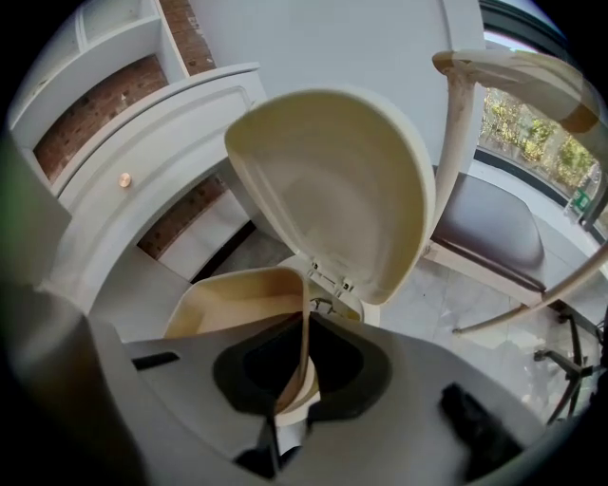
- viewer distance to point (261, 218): 82 centimeters
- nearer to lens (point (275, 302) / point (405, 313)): Point (275, 302)
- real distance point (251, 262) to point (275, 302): 77 centimeters
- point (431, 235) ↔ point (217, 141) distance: 42 centimeters
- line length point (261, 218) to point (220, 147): 62 centimeters
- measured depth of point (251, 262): 86 centimeters
